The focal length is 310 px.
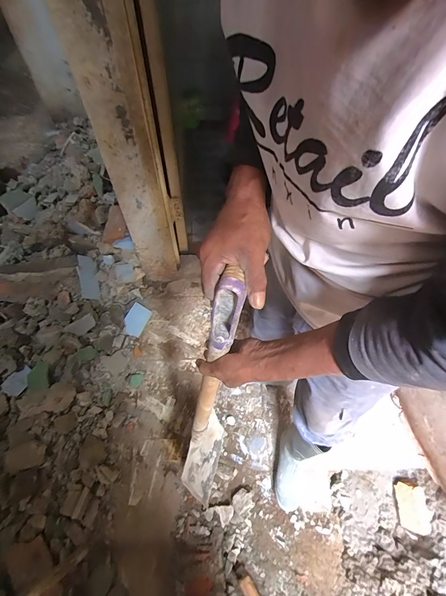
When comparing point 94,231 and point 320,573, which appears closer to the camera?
point 320,573

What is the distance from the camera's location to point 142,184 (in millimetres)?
964

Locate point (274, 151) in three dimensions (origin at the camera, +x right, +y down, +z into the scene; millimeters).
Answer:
(49, -142, 306)

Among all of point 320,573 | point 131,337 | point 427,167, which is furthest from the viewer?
point 131,337

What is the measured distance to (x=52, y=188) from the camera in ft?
4.740

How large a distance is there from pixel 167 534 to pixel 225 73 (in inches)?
79.22

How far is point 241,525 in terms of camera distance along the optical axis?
3.307 feet

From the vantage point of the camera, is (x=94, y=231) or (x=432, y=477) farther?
(x=94, y=231)

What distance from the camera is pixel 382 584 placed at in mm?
954

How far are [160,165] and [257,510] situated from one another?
45.73 inches

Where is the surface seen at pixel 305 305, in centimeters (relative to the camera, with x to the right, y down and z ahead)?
(12.9, 1.2, 49.7)

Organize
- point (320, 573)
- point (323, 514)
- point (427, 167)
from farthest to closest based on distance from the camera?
point (323, 514), point (320, 573), point (427, 167)

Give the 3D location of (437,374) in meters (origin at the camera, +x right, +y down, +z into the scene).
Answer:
(0.183, 0.066, 0.273)

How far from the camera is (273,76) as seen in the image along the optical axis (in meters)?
0.255

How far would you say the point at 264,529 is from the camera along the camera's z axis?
3.294 ft

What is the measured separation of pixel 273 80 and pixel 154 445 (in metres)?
1.148

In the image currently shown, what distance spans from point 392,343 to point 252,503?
957mm

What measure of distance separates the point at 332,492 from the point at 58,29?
151.6cm

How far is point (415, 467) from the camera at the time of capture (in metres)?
1.151

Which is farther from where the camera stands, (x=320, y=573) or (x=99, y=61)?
(x=320, y=573)

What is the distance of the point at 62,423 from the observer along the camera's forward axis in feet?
3.568

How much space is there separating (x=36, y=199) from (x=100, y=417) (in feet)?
3.427

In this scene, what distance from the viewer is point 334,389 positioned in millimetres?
606
